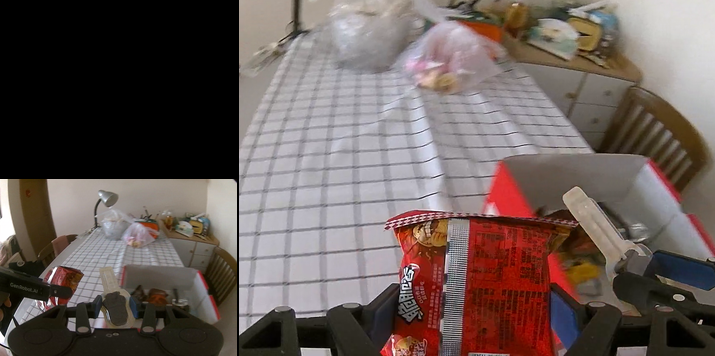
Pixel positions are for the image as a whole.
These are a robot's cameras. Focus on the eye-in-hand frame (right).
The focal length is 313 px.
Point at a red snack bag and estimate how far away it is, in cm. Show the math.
Location: (477, 295)
Edge pixels: (400, 293), (549, 298)
Apparent size = sqrt((549 - 400)**2 + (298 - 293)**2) = 149 px
Real size ~ 6.6 cm
Depth = focal length * real size / apparent size = 313 * 6.6 / 149 = 13.9 cm
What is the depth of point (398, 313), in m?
0.127
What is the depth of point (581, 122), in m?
1.136
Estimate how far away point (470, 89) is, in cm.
67.6
